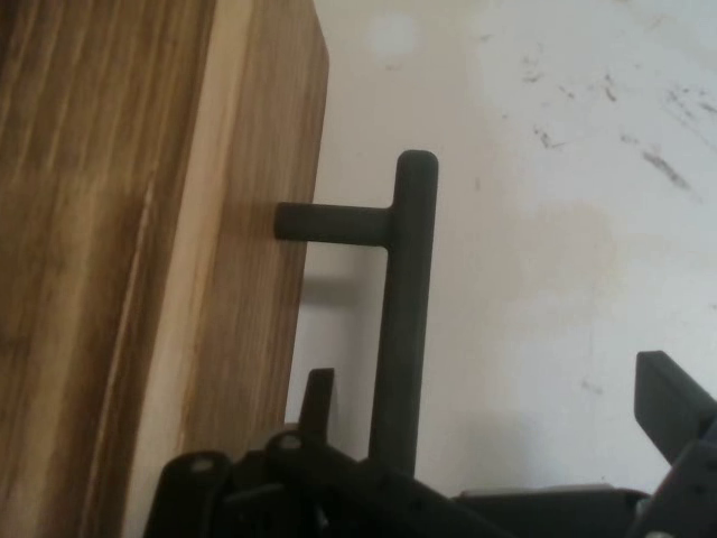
Operator: distance camera the handle at (402, 325)
A) 21.8 cm
B) 11.9 cm
C) 40.1 cm
D) 73.6 cm
Robot: A)
Operator: Which is nearer to the camera, would you say: the surface at (255, 221) or the surface at (567, 315)?
A) the surface at (255, 221)
B) the surface at (567, 315)
Robot: A)
Operator: How far away does the surface at (590, 438) sit from the point where this was shot?
A) 26.9 cm
B) 12.5 cm
Robot: A)
Operator: Find the depth of the surface at (128, 148).
A) 17.4 cm
B) 11.0 cm
C) 4.4 cm
D) 7.0 cm
Robot: A)
Operator: The surface at (590, 438) is how far from the handle at (402, 325)?
A) 10.4 cm
B) 5.3 cm
Robot: A)
Operator: Depth reading at the surface at (334, 104)?
A) 31.9 cm
B) 65.0 cm
C) 45.5 cm
Robot: A)
Operator: At what distance from the camera does the surface at (561, 149) appear?
A) 15.6 cm
B) 30.1 cm
Robot: B)
